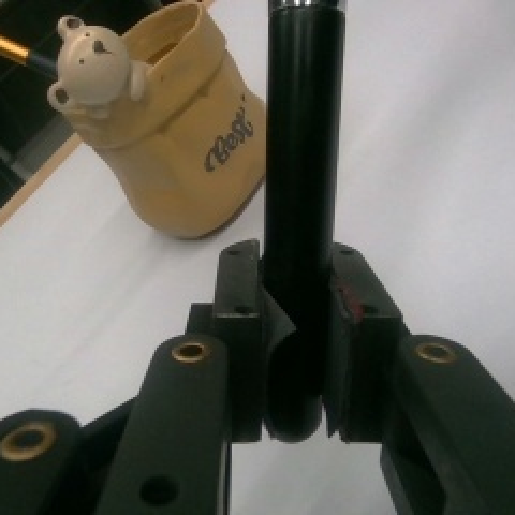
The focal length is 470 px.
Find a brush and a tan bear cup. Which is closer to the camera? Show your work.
Brush: pixel (305, 162), depth ≈ 8.3 cm
Tan bear cup: pixel (187, 140), depth ≈ 19.4 cm
Comparison: 8.3 < 19.4
Closer: brush
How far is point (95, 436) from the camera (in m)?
0.06
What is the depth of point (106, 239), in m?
0.28
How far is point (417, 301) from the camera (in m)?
0.15
